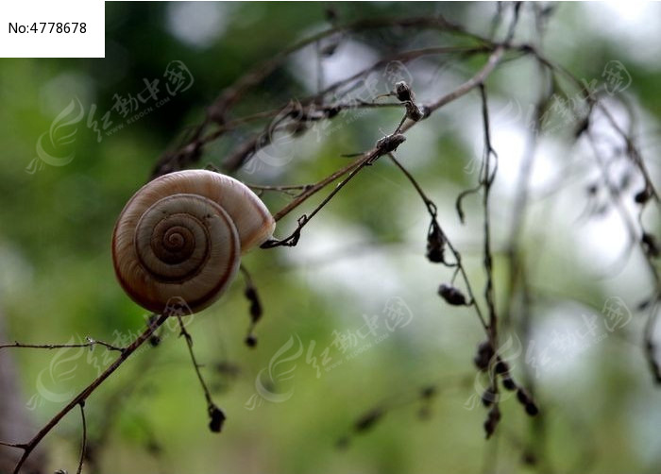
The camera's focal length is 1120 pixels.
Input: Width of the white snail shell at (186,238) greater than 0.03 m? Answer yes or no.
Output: No
